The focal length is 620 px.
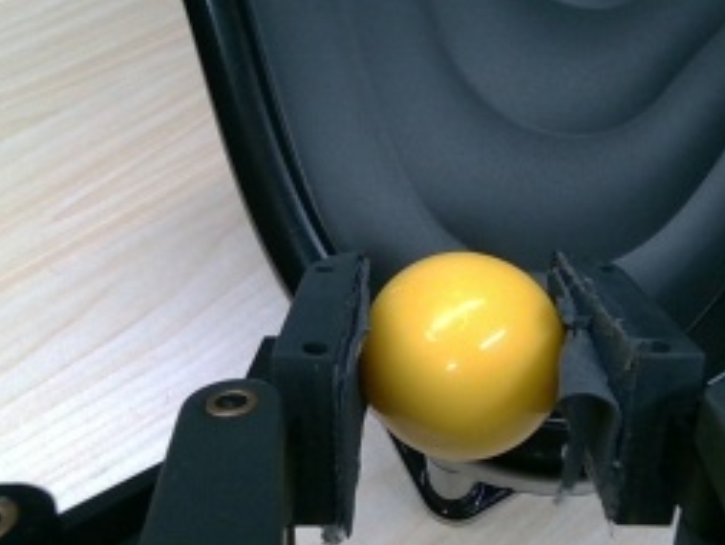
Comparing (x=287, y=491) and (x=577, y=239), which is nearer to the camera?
(x=287, y=491)

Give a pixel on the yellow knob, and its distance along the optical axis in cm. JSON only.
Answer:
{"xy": [459, 354], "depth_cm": 8.7}

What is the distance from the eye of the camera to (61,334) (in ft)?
0.853

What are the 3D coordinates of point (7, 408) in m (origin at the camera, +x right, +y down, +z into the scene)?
(-0.136, 0.053, 0.248)

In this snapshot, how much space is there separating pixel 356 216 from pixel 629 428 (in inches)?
2.73

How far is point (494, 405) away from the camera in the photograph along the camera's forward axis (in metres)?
0.087

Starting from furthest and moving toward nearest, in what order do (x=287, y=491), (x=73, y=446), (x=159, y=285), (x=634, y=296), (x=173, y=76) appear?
(x=173, y=76)
(x=159, y=285)
(x=73, y=446)
(x=634, y=296)
(x=287, y=491)

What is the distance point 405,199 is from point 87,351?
0.178m

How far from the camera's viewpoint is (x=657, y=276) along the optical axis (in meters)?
0.138

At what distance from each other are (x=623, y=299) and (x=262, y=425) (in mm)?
52

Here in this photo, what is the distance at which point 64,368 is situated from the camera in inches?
9.96

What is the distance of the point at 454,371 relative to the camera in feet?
0.286

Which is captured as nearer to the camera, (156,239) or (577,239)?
(577,239)

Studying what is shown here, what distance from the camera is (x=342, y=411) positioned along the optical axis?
77 mm

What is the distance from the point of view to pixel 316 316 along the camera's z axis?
8.6 centimetres

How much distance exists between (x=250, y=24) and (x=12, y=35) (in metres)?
0.299

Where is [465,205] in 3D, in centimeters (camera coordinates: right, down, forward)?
(2.3, -1.5, 13.6)

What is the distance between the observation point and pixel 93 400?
24.5 cm
